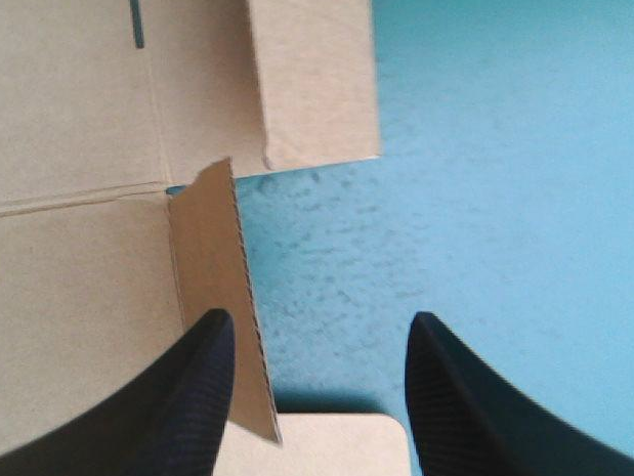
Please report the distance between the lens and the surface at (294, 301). 24.5 centimeters
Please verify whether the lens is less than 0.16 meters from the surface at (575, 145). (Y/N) N
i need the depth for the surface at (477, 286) 27.1 centimeters
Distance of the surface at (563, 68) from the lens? 26.6 centimeters
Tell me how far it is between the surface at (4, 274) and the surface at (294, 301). 12.3 centimeters
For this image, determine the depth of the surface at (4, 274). 20.9 centimeters
